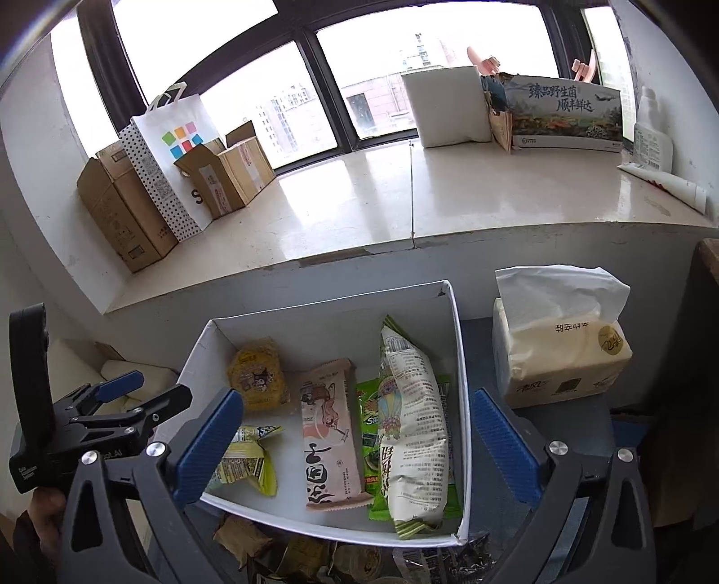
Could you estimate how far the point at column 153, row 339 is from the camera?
Maybe 23.5 in.
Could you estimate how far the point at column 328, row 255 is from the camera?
Maybe 12.5 in.
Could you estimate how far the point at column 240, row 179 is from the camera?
Maybe 24.2 in.
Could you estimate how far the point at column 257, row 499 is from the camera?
Maybe 9.9 in.
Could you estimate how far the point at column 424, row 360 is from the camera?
Maybe 9.3 in.
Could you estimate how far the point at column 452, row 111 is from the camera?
Maybe 17.1 in.
